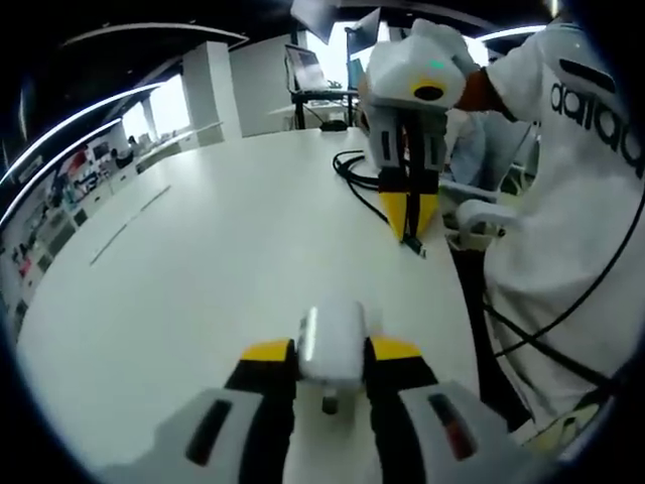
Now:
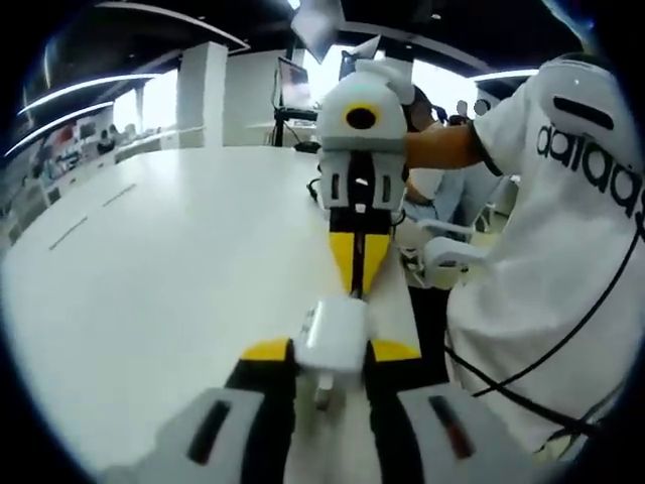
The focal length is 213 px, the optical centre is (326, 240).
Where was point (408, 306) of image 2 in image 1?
[447, 260]
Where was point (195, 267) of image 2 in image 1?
[248, 248]
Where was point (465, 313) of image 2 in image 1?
[499, 270]
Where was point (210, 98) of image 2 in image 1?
[220, 94]
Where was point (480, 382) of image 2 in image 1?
[515, 336]
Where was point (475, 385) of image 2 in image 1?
[511, 339]
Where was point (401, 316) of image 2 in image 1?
[442, 270]
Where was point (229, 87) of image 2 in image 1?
[237, 80]
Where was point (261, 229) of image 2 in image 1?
[305, 206]
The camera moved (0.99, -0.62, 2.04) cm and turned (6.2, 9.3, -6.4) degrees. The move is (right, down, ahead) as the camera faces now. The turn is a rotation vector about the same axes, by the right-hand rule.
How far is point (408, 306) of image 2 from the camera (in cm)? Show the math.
Same point in image 1: (447, 260)
Lens distortion: too large to triangulate
Estimated depth ≈ 16.5 cm
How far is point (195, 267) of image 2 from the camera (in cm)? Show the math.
Same point in image 1: (248, 248)
Lens distortion: too large to triangulate
Estimated depth ≈ 17.5 cm
